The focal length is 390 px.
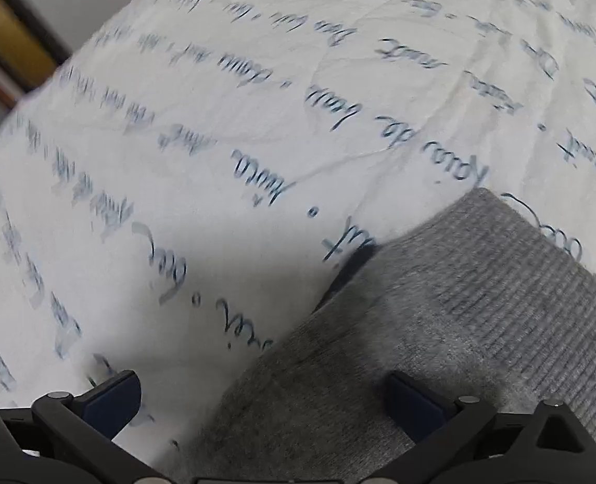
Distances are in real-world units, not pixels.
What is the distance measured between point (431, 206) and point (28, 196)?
0.284 meters

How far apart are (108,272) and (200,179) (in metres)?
0.074

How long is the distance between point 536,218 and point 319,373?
12.7 cm

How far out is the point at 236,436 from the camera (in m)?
0.129

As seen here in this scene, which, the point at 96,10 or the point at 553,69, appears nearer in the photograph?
the point at 553,69

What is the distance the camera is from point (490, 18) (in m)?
0.226

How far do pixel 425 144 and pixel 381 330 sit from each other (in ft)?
0.336

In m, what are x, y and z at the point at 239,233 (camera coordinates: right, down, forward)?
(-0.029, -0.004, 0.190)

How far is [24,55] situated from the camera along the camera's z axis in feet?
1.929

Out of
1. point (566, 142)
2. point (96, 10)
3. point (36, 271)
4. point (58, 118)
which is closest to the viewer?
point (566, 142)

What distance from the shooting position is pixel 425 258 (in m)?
0.164

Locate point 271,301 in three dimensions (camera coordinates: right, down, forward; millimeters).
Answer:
(-12, 27, 172)

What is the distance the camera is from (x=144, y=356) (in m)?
0.174

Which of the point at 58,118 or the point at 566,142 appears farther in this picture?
the point at 58,118

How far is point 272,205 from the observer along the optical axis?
193mm

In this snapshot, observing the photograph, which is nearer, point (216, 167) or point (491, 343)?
point (491, 343)

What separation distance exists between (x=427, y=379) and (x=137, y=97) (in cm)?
26.5

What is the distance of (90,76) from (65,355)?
0.829ft

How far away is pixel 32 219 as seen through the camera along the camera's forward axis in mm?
237

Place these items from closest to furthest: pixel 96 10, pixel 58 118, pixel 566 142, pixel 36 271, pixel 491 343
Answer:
pixel 491 343 < pixel 566 142 < pixel 36 271 < pixel 58 118 < pixel 96 10

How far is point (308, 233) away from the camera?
18.3cm

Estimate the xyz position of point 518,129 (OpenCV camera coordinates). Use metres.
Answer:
(0.122, -0.066, 0.184)

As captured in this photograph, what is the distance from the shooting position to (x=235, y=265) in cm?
18.4
